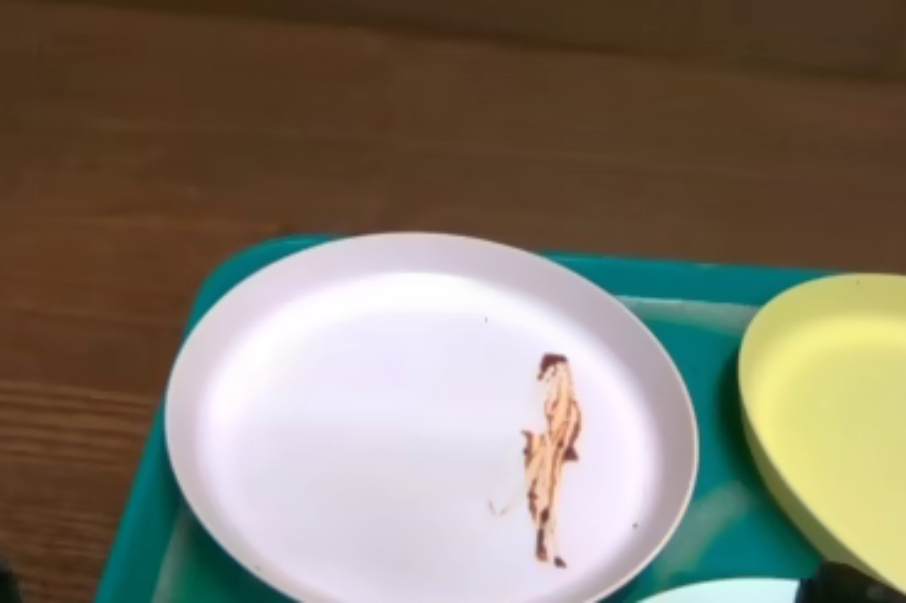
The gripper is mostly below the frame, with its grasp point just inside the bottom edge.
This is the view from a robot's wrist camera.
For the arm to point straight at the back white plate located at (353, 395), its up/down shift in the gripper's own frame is 89mm down.
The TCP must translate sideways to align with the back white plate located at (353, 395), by 21mm to the left.
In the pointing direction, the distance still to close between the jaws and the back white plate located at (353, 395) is 189mm.
